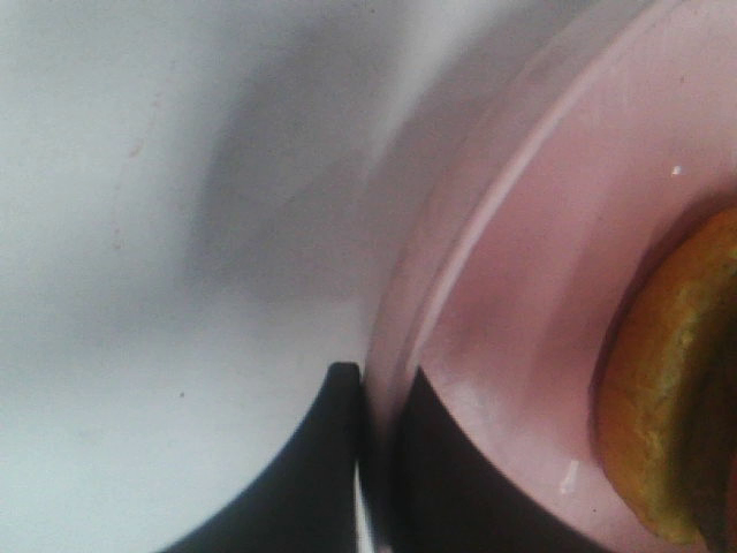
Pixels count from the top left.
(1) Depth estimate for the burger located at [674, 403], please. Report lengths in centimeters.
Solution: 13.3cm
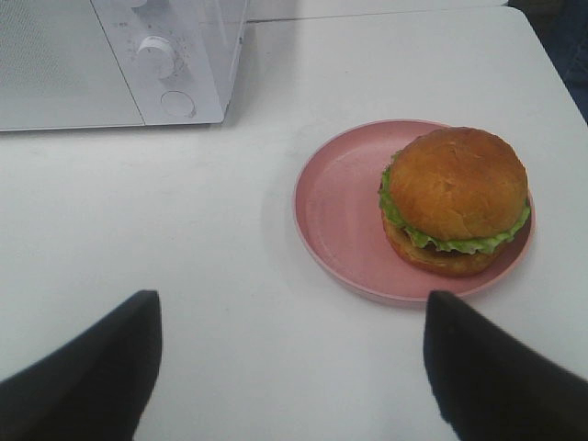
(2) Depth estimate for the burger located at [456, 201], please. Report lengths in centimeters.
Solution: 33.1cm
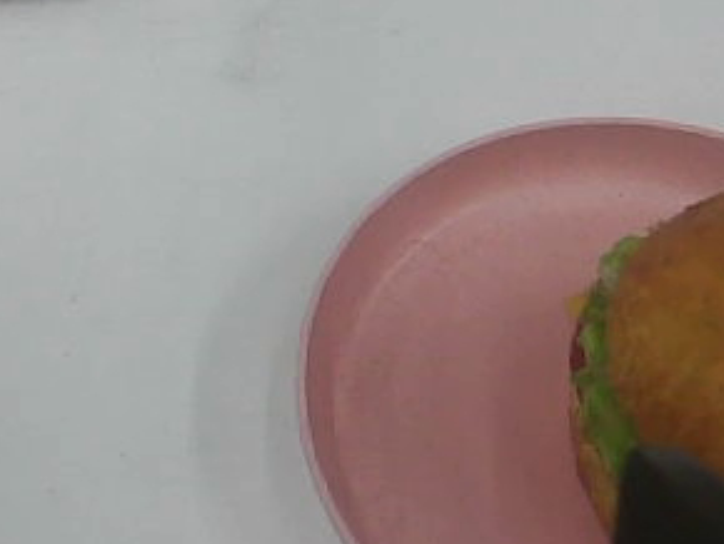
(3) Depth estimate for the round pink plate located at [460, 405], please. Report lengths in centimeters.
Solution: 40.3cm
